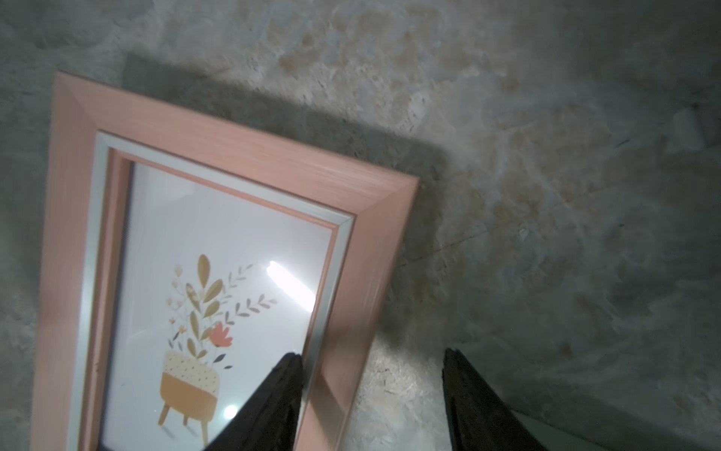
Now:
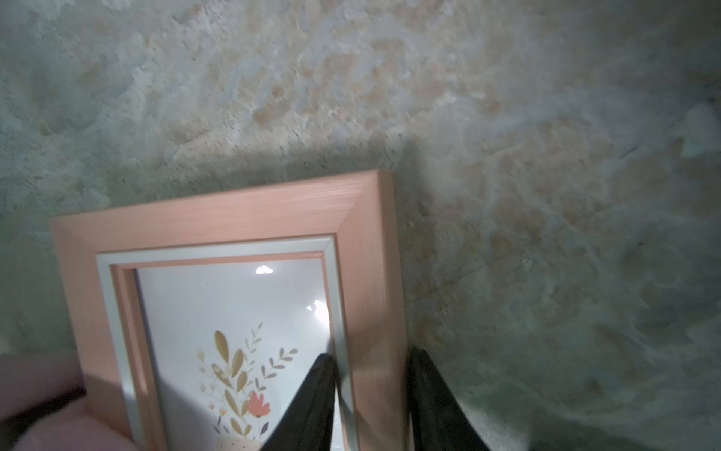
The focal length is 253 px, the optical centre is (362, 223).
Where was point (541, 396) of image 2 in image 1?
[519, 356]
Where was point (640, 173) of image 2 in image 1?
[629, 162]
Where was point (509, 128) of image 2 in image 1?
[523, 107]
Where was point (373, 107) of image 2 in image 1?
[402, 70]
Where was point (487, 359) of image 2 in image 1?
[477, 319]
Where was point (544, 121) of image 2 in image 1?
[555, 105]
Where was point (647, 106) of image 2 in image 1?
[643, 104]
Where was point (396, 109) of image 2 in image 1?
[423, 75]
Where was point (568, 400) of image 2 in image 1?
[542, 361]
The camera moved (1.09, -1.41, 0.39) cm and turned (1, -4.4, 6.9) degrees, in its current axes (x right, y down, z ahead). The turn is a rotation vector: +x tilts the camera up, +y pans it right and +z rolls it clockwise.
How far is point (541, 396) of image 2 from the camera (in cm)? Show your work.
In image 1: (519, 356)
Lens distortion: small, but non-square pixels can throw off triangulation
Estimated depth ≈ 8.5 cm
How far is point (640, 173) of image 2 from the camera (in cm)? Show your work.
In image 1: (629, 162)
Lens distortion: small
Corrected for the turn = (629, 162) rotated by (-1, 4.4, -6.9) degrees = (662, 126)
Parallax in y = 126 − 173 = -47 px
Pixels from centre = 126 − 223 = -97 px
Depth = (focal length × move down − pixels from centre × move ahead) ÷ parallax = (253 × (-1.41) − (-97) × 0.39) ÷ (-47) = (-356.73 − (-37.83)) ÷ (-47) = -318.9 ÷ (-47) = 6.8 cm
